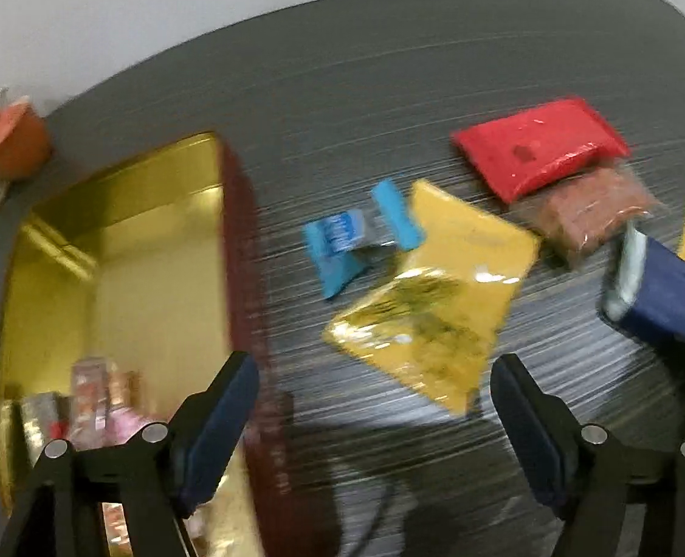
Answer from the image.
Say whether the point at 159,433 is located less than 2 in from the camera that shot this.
no

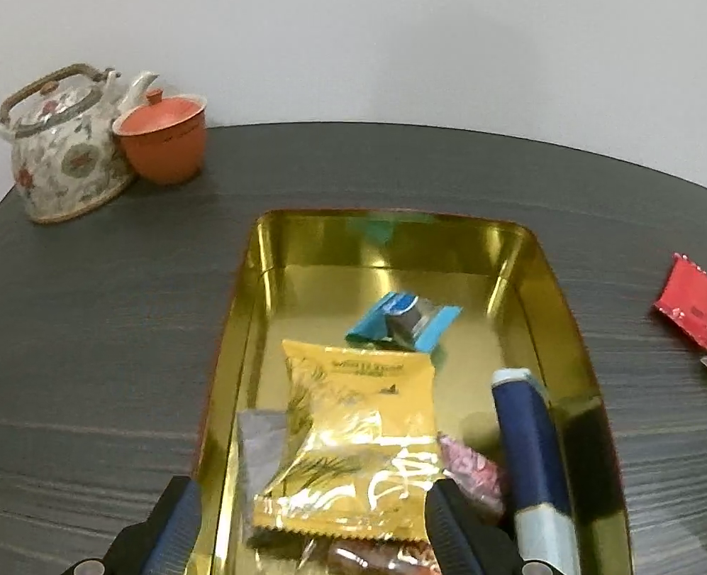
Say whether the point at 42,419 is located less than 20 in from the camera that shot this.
yes

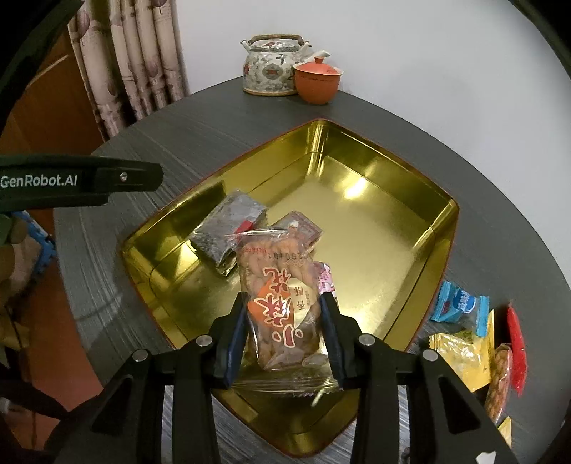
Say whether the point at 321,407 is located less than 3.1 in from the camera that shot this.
no

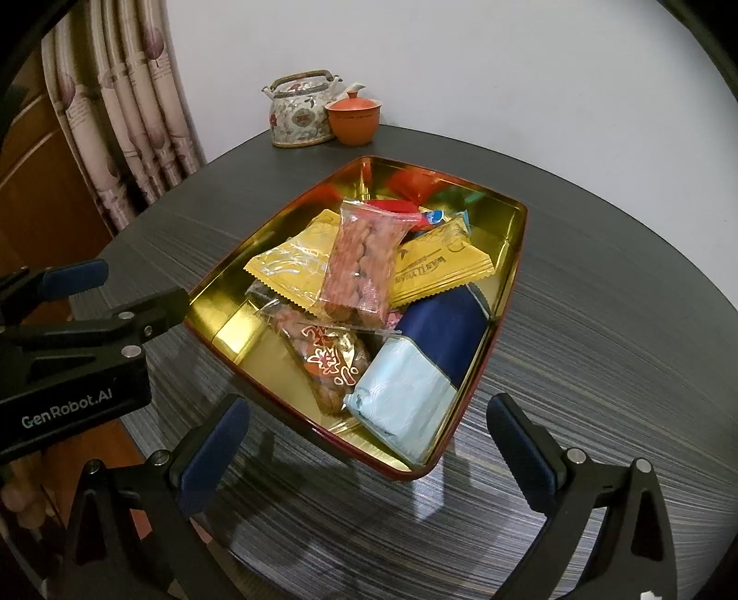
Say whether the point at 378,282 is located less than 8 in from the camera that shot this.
yes

